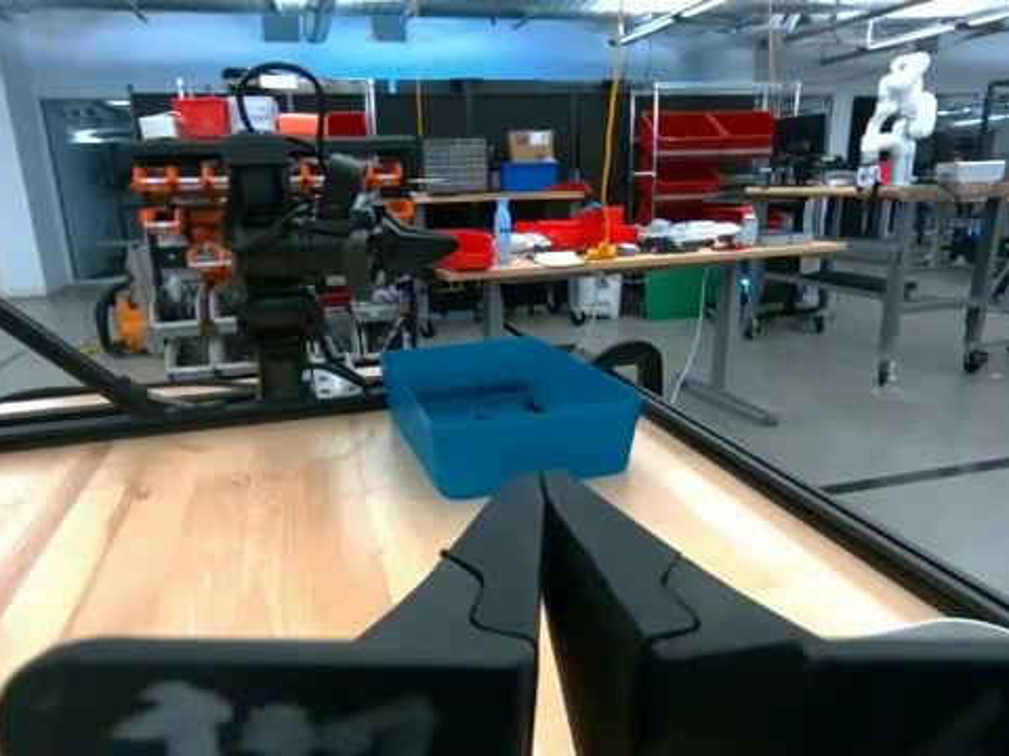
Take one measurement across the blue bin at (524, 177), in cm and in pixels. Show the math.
True size ≈ 35.7 cm
Edges: (501, 176), (558, 176)
Size in the image = 558 - 501 = 57 px
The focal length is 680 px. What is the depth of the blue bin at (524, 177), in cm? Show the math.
Distance = focal length * true size / size in the image = 680 * 35.7 / 57 = 425.9 cm
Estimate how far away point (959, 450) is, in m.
2.524
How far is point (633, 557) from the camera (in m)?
0.074
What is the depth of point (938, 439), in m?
2.616
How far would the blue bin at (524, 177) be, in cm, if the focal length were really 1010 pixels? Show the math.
Distance = focal length * true size / size in the image = 1010 * 35.7 / 57 = 632.6 cm
